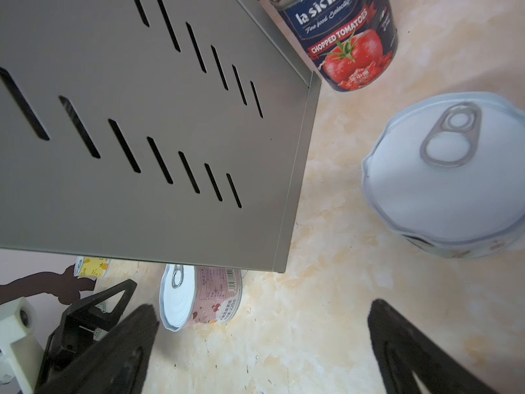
depth at the dark tomato can at pixel column 346, row 32 - 174 mm
depth at the pink-labelled can at pixel column 201, row 292 - 219 mm
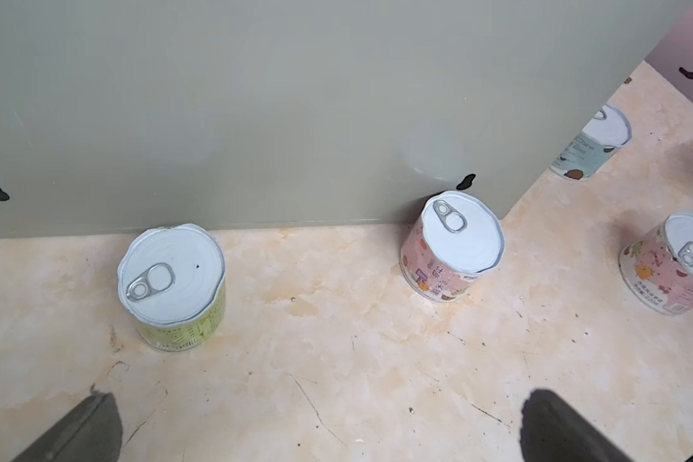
depth at the short can at pixel column 684, row 266 - 383 mm
depth at the pink can at pixel column 455, row 240 - 361 mm
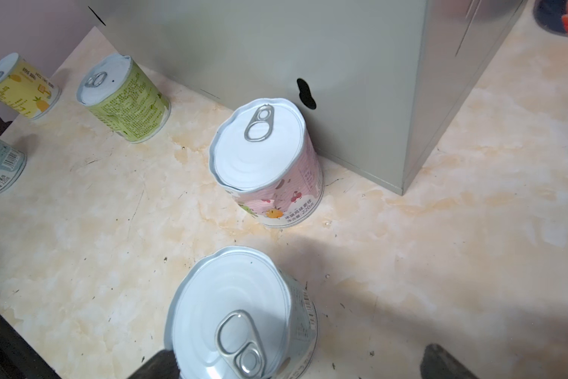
depth at the pink can at pixel column 264, row 161 - 170 mm
depth at the short pale-lidded can at pixel column 118, row 93 - 273 mm
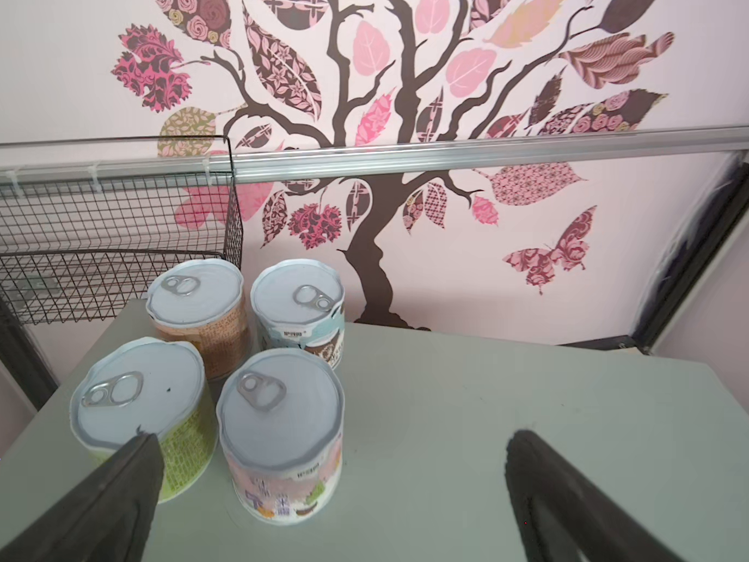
depth at the short can at pixel column 296, row 293 - 287 mm
